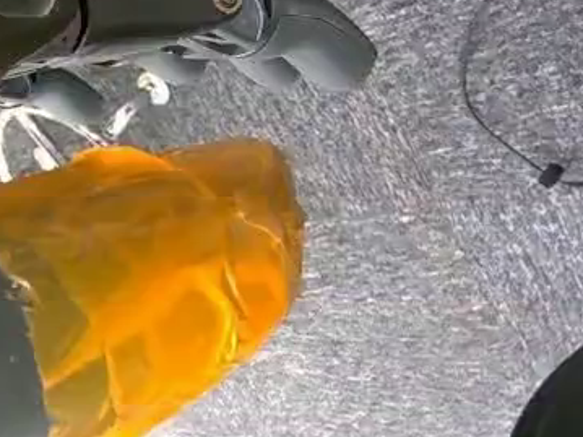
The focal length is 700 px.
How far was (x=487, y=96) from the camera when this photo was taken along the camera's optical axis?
2.027ft

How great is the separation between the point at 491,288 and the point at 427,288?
67 millimetres

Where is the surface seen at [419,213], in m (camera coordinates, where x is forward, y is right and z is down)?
(0.717, 0.123, -0.004)

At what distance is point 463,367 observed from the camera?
32.00 inches

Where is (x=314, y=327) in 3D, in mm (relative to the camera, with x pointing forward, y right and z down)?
(894, 26, 139)

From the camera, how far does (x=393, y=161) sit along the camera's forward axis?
697 mm

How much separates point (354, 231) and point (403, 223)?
2.30 inches

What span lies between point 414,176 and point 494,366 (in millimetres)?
246

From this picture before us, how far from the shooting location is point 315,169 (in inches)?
29.36

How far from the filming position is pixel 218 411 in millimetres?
1137

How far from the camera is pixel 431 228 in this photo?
28.45 inches

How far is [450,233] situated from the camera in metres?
0.715

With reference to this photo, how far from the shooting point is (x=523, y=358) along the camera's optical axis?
2.505 feet

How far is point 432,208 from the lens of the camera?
70.7 centimetres

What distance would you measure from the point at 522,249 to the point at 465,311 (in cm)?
10.8

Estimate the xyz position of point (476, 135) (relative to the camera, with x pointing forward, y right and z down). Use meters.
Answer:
(0.641, 0.158, -0.071)
